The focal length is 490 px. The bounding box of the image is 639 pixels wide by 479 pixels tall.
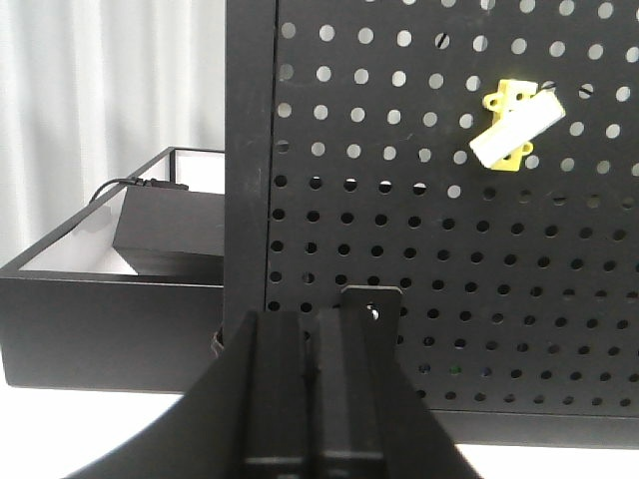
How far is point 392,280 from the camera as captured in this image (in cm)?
23.7

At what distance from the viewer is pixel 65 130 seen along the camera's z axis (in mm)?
942

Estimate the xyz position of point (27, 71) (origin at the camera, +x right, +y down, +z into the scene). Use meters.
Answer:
(-0.500, -0.260, 0.878)

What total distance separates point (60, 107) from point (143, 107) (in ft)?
0.502

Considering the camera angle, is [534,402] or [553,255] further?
[534,402]

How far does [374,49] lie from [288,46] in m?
0.036

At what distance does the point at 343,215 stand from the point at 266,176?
43 millimetres

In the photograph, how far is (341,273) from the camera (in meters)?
0.235

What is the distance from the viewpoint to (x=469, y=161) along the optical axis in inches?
8.60

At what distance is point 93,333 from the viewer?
27.7cm

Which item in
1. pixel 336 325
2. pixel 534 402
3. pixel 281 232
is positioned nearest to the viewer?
pixel 336 325

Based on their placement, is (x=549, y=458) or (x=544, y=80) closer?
(x=544, y=80)

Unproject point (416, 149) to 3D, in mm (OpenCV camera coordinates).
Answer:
(47, -30, 216)

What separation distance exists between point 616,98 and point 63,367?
31.2 cm

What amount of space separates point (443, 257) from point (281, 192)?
3.32 inches

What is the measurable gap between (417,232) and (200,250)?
121mm

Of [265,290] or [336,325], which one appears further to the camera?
[265,290]

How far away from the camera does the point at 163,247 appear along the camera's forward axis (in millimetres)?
274

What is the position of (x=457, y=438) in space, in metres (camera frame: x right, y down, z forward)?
(0.080, 0.119, 0.267)

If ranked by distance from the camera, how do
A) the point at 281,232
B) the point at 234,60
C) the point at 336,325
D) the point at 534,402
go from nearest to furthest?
the point at 336,325, the point at 234,60, the point at 281,232, the point at 534,402

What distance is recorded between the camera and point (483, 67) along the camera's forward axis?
206 millimetres

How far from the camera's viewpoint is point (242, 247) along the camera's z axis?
225 millimetres

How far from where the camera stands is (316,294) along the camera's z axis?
9.38 inches
